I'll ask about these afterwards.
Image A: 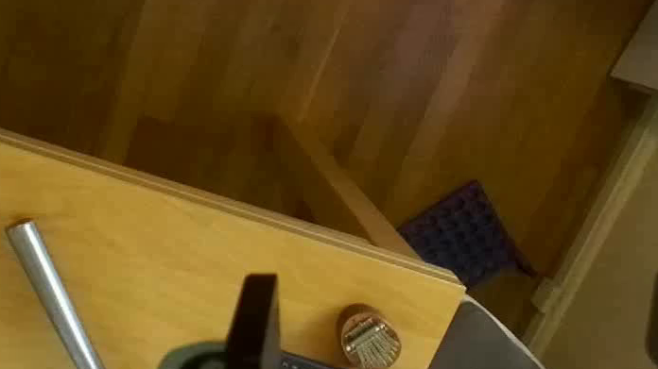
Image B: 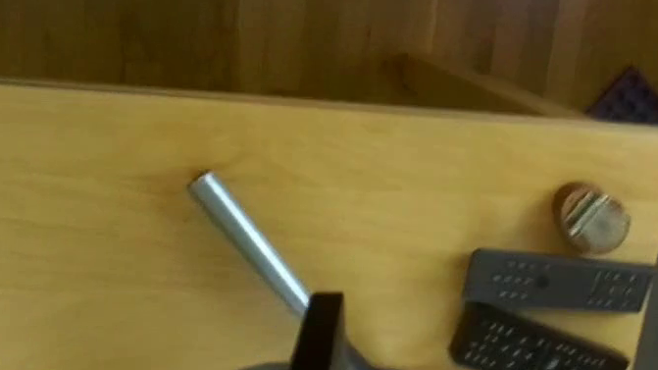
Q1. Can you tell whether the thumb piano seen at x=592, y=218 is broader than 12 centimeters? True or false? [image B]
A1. False

